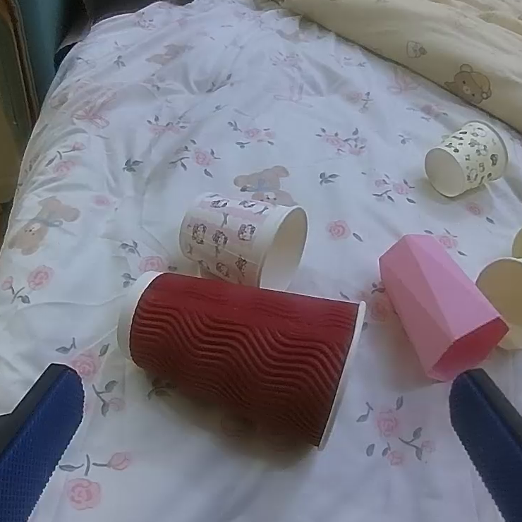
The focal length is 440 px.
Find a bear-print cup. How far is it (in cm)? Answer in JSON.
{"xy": [241, 241], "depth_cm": 27.8}
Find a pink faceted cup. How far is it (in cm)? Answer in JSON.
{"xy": [439, 312], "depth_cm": 26.0}
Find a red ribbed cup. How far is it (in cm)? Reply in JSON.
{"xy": [245, 350], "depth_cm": 21.5}
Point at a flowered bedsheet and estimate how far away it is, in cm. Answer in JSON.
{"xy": [233, 506], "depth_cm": 21.3}
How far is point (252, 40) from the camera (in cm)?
59.4
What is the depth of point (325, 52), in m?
0.594
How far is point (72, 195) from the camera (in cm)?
35.1
